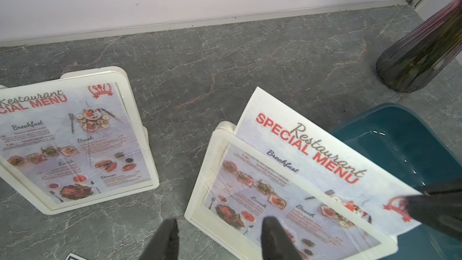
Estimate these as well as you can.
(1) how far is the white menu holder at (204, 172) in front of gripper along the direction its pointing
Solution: 13.1 centimeters
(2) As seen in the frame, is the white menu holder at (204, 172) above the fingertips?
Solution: Yes
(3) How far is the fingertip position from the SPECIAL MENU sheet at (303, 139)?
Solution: 10.1 centimeters
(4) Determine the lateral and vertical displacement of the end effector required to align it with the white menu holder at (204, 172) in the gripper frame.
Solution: Left by 1.2 centimeters, down by 9.3 centimeters
